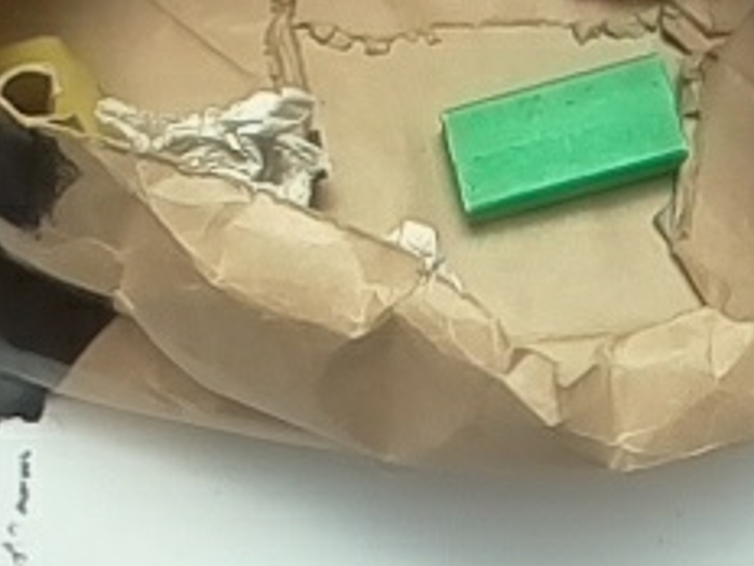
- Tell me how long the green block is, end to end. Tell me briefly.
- About 2.4 inches.
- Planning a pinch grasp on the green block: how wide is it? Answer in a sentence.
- That'd be about 1.2 inches.
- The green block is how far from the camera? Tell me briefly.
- Around 11.2 inches.
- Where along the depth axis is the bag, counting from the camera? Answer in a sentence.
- Its depth is about 7.0 inches.
